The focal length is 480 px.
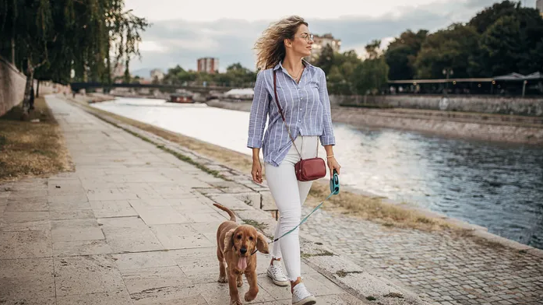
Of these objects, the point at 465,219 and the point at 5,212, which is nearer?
the point at 5,212

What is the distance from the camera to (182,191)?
24.7ft

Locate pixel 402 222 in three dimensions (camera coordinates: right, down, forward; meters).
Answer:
(2.24, 1.20, 8.25)

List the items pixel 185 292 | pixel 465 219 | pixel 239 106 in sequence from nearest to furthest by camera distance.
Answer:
pixel 185 292
pixel 465 219
pixel 239 106

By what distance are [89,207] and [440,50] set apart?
6529 centimetres

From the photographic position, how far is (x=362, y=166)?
18.0 m

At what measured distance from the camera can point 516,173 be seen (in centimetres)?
1780

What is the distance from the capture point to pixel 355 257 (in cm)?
624

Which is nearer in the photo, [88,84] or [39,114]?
[39,114]

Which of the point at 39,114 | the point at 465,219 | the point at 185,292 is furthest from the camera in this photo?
the point at 39,114

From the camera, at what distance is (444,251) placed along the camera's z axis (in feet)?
22.2

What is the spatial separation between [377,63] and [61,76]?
4742 centimetres

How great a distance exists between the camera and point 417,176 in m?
16.3

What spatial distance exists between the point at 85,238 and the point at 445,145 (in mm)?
26476

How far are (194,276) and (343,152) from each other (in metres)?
19.5

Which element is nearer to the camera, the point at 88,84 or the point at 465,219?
the point at 465,219

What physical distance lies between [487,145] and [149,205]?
26.3m

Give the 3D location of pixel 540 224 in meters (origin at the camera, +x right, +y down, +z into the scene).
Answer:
(5.61, 1.51, 10.05)

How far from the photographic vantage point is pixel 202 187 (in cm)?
792

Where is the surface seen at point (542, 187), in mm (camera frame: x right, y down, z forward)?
(8377, 1095, 14860)

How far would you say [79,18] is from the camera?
17275 millimetres

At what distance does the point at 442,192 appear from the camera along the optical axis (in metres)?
13.4

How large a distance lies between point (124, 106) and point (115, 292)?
3073 inches
